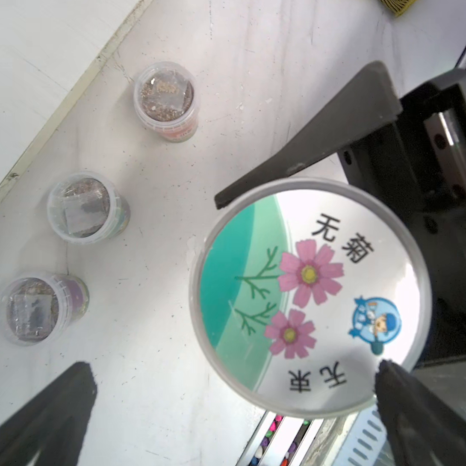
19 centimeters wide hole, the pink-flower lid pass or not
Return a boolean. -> true
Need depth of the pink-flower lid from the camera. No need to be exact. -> about 10 centimeters
